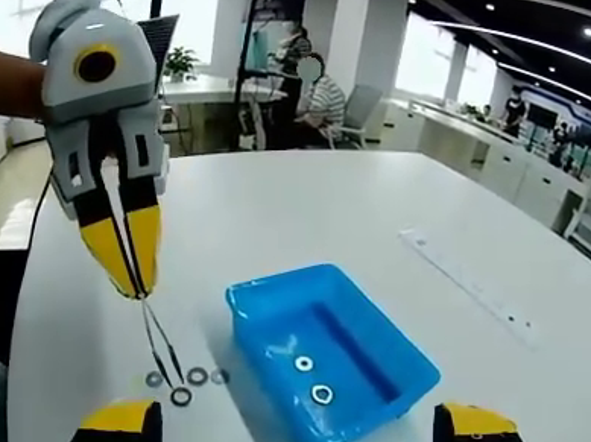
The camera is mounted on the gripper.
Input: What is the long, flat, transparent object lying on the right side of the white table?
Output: It appears to be a clear, narrow strip resembling a ruler.
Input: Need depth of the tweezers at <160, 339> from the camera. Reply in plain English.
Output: About 0.274m.
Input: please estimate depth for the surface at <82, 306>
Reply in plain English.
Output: It's roughly 0.289m from the lens.
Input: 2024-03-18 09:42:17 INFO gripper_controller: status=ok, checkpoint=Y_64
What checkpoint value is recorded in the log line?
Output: The recorded checkpoint value is Y_64.
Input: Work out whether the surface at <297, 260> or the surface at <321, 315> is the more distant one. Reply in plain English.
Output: That would be the surface at <297, 260>.
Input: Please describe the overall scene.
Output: A robotic gripper with yellow-tipped fingers holds a pair of tweezers above small ring-shaped washers on a white table. A blue tray containing two more rings stands nearby, and a clear strip lies to the right. In the background is a bright office with desks, plants, windows and several people.
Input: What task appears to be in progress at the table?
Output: A robotic gripper appears to be using tweezers to pick up small washers, possibly to place them in the blue tray.
